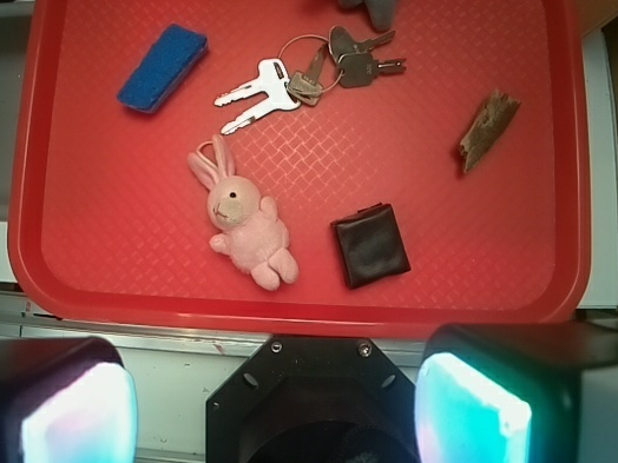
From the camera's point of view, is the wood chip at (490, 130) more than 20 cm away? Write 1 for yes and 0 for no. 1
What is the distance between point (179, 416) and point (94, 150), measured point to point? Somewhere around 21.3 cm.
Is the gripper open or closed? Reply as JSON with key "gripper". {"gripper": "open"}
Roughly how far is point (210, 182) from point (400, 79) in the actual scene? I get 16.4 cm.
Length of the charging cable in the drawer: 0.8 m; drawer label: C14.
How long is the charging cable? The charging cable is 0.8 m long.
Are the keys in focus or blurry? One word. Focus
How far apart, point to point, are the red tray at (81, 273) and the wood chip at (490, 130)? Roughly 32.3 cm.
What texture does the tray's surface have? Embossed basket-weave pattern
